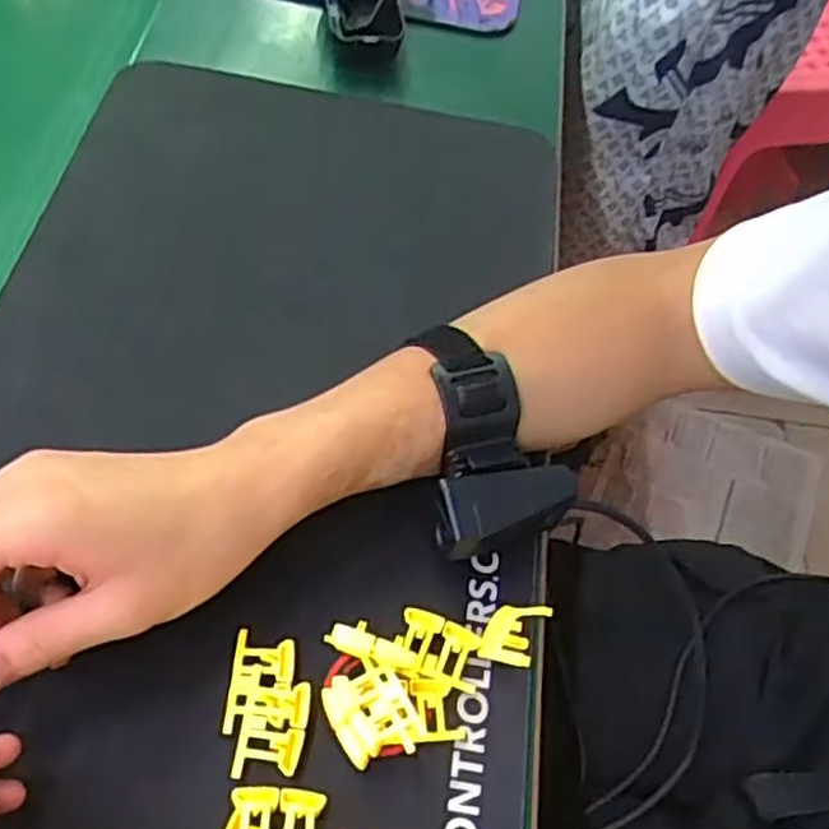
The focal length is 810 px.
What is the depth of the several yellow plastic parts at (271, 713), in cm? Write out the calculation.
Edge pixels: (260, 647), (239, 780)
True size ~ 5.6 cm
Size in pixels = sqrt((260 - 239)**2 + (780 - 647)**2) = 135 px
Depth = focal length * true size / size in pixels = 810 * 5.6 / 135 = 33.6 cm
